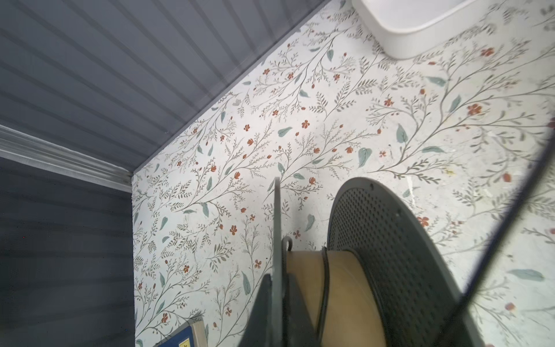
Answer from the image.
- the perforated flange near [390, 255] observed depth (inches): 4
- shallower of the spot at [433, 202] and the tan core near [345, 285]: tan core near [345, 285]
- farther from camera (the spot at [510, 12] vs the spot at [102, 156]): spot at [102, 156]
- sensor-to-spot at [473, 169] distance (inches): 10
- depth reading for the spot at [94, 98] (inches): 18
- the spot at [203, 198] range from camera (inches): 17
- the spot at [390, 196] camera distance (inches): 4
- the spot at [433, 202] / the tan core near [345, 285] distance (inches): 8
